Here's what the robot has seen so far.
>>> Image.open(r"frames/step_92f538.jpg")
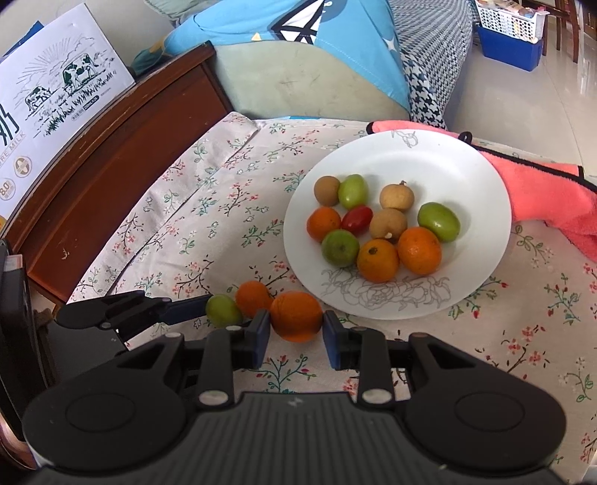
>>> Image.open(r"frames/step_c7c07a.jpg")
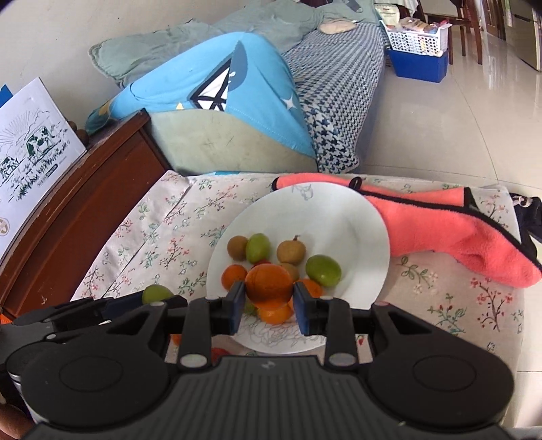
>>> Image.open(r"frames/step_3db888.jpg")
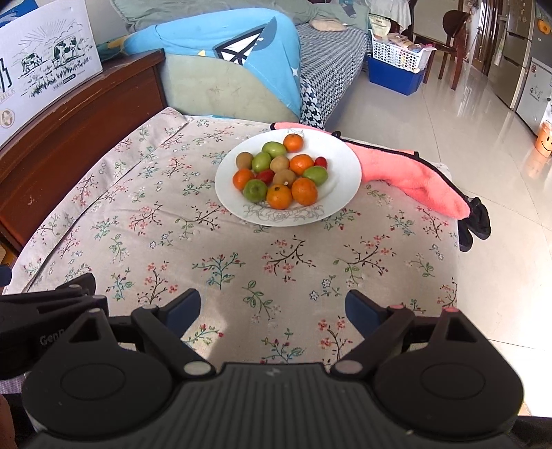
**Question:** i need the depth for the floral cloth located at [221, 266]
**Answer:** 28.2 centimetres.

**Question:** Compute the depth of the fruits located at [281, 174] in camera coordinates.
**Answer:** 33.3 centimetres.

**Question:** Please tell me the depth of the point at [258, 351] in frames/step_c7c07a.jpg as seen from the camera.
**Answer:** 21.2 centimetres.

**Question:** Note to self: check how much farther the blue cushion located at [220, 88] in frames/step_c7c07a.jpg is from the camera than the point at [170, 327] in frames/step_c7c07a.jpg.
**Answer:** 24.7 centimetres.

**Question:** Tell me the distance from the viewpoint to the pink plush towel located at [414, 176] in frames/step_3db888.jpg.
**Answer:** 32.6 centimetres.

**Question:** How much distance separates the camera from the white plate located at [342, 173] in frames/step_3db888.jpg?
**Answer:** 34.7 centimetres.

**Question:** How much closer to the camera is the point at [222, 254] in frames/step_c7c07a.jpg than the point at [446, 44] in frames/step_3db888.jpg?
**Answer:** 113.0 centimetres.

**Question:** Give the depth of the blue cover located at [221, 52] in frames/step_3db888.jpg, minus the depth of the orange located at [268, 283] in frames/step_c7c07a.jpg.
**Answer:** 26.9 centimetres.

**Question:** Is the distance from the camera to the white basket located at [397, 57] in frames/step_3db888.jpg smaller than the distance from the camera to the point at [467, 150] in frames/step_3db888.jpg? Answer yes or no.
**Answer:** No.

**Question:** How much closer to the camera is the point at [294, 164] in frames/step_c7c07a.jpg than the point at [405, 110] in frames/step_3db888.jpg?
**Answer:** 85.9 centimetres.

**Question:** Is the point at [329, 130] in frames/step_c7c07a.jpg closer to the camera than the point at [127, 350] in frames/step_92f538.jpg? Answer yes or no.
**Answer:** No.

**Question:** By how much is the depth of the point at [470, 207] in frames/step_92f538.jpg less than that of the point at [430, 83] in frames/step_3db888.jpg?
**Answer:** 147.7 centimetres.

